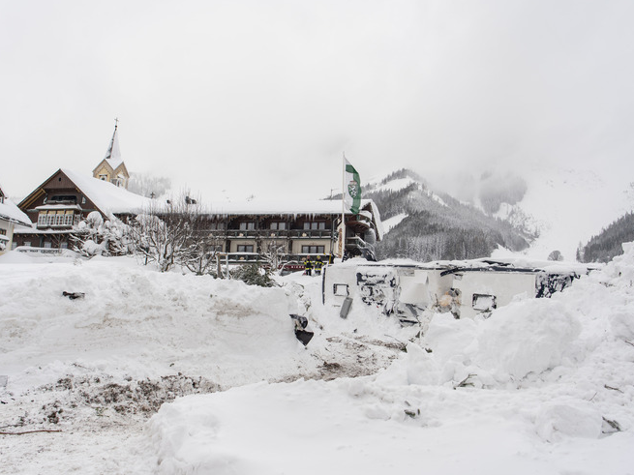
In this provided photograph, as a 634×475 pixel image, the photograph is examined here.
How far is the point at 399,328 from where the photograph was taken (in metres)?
13.6

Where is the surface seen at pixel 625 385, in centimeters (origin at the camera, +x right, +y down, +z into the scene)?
(324, 155, 404)

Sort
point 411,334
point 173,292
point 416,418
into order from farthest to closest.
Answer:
point 411,334, point 173,292, point 416,418

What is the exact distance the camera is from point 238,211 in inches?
1578

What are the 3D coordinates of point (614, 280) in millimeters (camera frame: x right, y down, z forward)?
(5056, 727, 6567)

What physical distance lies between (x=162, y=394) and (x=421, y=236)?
68591 mm

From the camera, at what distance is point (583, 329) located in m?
5.59

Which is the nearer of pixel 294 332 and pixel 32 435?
pixel 32 435

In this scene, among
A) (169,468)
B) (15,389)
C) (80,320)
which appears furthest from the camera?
(80,320)

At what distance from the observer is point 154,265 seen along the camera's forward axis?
77.5ft

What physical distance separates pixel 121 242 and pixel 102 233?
12.1 feet

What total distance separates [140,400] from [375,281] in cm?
946

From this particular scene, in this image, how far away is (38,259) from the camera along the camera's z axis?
114ft

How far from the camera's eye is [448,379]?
5.46 m

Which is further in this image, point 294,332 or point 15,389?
point 294,332

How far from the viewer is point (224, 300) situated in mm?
9819

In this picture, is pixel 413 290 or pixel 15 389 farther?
pixel 413 290

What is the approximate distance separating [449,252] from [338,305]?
182 ft

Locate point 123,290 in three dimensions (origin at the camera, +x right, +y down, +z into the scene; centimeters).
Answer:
(-431, 119, 884)

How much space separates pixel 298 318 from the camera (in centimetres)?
1060

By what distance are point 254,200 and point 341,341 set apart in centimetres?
3436

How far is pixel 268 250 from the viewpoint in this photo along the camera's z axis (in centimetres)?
3869

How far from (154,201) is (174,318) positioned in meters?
28.8
